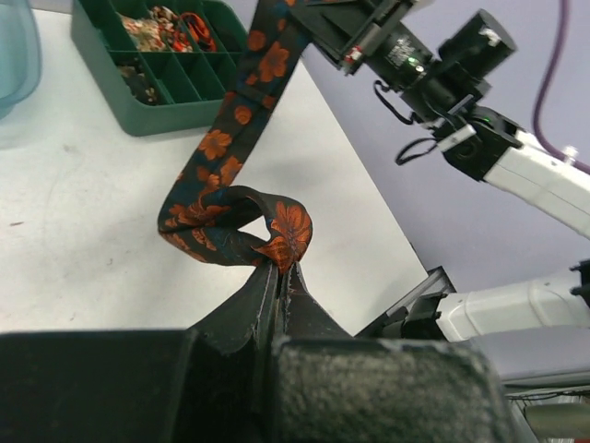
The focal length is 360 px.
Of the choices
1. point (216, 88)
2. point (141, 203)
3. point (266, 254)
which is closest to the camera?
point (266, 254)

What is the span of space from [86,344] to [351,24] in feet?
1.395

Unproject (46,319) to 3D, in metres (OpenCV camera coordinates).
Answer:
(-0.276, 0.105, 0.401)

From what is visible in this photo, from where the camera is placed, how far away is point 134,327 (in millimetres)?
448

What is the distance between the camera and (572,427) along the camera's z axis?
30.23 inches

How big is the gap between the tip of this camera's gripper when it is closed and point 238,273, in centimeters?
42.7

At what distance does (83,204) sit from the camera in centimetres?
47.4

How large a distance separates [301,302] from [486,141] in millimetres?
368

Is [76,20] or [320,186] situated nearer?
[76,20]

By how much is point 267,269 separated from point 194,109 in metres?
0.506

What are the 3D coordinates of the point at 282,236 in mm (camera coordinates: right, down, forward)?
(-4, 4, 133)

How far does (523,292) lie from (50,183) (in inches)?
24.89

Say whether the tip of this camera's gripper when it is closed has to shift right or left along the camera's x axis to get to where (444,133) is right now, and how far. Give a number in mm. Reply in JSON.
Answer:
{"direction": "right", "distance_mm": 170}

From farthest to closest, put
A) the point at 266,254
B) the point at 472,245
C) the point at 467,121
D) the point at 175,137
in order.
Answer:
the point at 472,245 > the point at 175,137 > the point at 467,121 > the point at 266,254

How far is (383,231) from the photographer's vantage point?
817mm

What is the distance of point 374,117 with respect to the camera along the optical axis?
0.922m

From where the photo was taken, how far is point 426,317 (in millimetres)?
564

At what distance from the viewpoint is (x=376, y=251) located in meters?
0.775

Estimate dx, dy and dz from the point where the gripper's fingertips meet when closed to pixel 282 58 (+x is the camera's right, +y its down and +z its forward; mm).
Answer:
(-7, -202, 250)

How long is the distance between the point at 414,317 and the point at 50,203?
548 mm

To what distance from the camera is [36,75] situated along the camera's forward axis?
0.441 meters

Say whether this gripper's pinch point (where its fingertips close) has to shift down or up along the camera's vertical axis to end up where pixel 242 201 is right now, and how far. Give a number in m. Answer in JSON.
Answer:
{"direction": "up", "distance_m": 0.028}

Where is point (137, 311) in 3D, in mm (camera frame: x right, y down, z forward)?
(-197, 109, 458)

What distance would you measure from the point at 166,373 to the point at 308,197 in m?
0.700

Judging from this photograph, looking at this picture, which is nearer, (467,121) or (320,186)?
(467,121)

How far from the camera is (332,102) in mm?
999

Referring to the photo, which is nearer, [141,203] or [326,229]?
[141,203]
